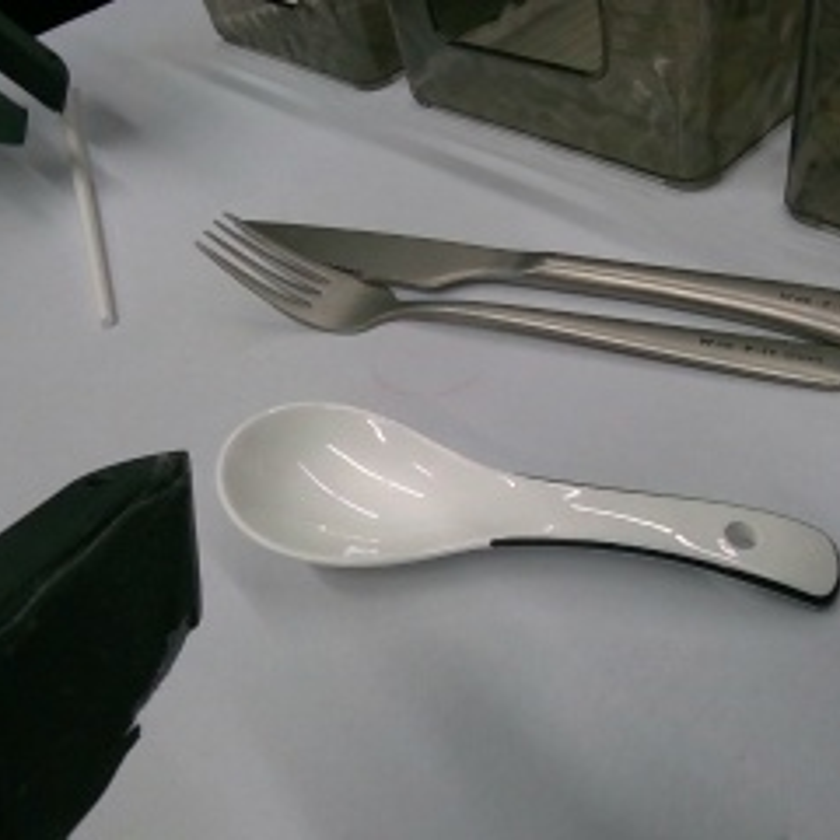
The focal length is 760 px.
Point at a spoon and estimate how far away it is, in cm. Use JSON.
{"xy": [491, 509], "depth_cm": 17.3}
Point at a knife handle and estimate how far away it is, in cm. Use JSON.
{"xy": [768, 306], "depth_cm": 19.7}
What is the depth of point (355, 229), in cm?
26.9
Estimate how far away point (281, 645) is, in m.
0.17
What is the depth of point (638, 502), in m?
0.17
